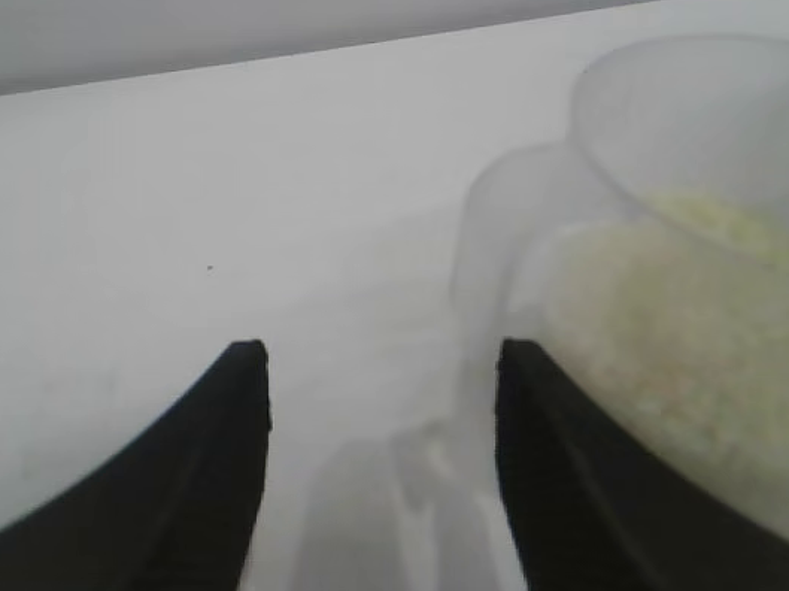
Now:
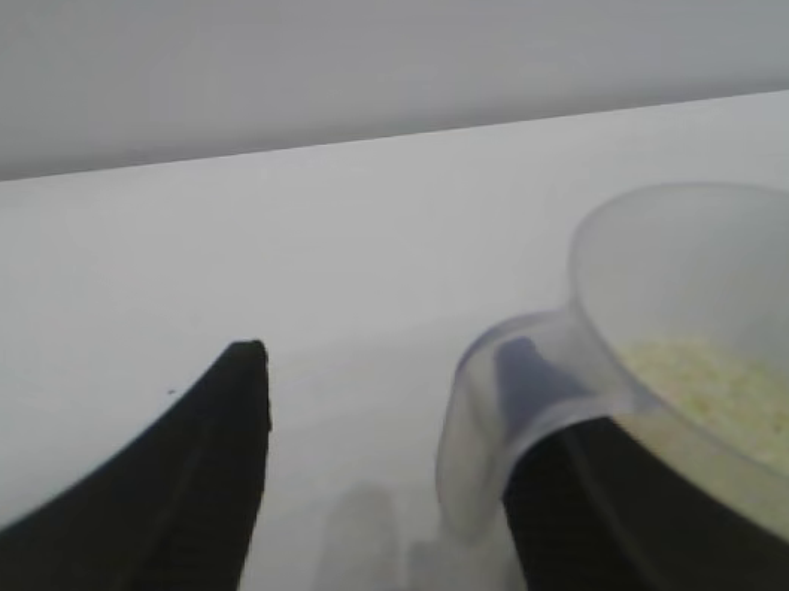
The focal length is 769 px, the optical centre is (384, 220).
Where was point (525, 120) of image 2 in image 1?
[544, 17]
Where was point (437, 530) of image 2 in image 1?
[459, 379]
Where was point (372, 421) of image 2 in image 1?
[397, 291]
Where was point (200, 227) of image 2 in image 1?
[229, 127]
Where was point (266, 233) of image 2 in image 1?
[292, 130]
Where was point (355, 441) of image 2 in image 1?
[382, 307]
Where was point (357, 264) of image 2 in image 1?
[380, 156]
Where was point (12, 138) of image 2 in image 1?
[46, 49]
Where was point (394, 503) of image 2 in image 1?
[419, 358]
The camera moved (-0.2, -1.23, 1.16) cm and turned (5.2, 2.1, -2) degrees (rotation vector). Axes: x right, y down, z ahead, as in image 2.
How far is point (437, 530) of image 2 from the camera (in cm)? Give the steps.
Match in image 1: (459, 379)
Lens distortion: small
Without the rotation = (459, 379) rotated by (-5.2, -2.1, 2) degrees = (425, 455)
Disparity in y = 455 − 530 = -75 px
Pixels from centre = 455 − 220 = 235 px
Depth = (focal length × move down − pixels from centre × move ahead) ÷ disparity = (769 × (-1.23) − 235 × 1.16) ÷ (-75) = (-945.87 − 272.6) ÷ (-75) = -1218.47 ÷ (-75) = 16.2 cm
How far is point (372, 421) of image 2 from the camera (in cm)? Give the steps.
Match in image 1: (397, 291)
Lens distortion: small
Without the rotation = (397, 291) rotated by (-5.2, -2.1, 2) degrees = (365, 362)
Disparity in y = 362 − 421 = -59 px
Pixels from centre = 362 − 220 = 142 px
Depth = (focal length × move down − pixels from centre × move ahead) ÷ disparity = (769 × (-1.23) − 142 × 1.16) ÷ (-59) = (-945.87 − 164.72) ÷ (-59) = -1110.59 ÷ (-59) = 18.8 cm
